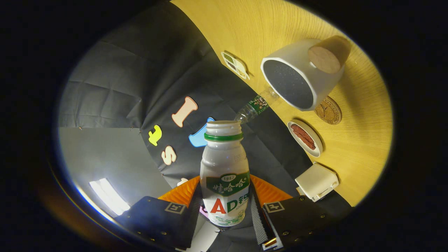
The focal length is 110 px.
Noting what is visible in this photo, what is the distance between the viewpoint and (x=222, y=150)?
0.10 m

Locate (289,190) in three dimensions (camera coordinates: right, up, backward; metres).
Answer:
(0.417, -0.469, -0.589)

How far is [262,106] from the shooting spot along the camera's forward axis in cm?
35.5

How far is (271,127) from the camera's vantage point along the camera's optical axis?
63.9 cm

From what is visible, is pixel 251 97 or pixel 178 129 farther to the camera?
pixel 178 129

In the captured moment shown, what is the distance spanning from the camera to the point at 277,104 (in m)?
0.40

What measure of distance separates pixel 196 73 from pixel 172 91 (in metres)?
0.27

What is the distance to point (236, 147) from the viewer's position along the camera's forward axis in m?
0.10

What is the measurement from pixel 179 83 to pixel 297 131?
3.078 feet

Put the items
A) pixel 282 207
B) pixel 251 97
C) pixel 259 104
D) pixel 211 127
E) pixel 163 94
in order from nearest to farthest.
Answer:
1. pixel 282 207
2. pixel 211 127
3. pixel 259 104
4. pixel 251 97
5. pixel 163 94

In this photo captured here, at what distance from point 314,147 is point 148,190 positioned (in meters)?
1.69

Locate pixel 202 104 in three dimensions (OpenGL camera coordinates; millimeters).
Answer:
(-190, 220, -803)

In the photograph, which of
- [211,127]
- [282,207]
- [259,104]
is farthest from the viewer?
[259,104]

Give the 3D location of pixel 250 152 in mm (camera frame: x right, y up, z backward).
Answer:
(138, -152, -683)

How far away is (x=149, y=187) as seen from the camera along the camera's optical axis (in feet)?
3.31

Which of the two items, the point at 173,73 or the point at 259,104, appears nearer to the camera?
the point at 259,104

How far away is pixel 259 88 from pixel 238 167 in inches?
17.37

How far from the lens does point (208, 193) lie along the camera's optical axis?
10.0 centimetres

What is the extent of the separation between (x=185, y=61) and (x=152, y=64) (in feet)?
0.93

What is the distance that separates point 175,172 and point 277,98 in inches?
40.29

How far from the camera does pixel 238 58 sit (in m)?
0.34

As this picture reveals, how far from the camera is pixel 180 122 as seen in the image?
2.857 ft

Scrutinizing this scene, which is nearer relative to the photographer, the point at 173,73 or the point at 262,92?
the point at 262,92
